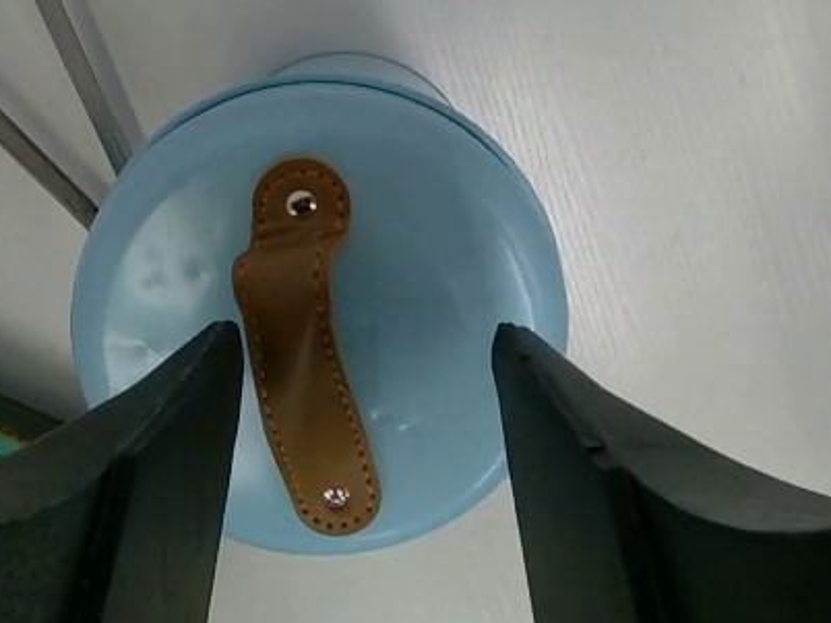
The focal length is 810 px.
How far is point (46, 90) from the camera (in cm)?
31.6
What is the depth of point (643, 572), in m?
0.071
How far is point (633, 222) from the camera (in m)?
0.332
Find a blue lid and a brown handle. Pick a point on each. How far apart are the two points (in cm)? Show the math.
Blue lid: pixel (449, 257), depth ~ 17.1 cm
Brown handle: pixel (302, 199), depth ~ 16.0 cm
Difference across the image ~ 3.2 cm
Depth difference = 17.1 - 16.0 = 1.1 cm
Total distance = sqrt(difference across the image**2 + depth difference**2) = sqrt(3.2**2 + 1.1**2) = 3.4 cm
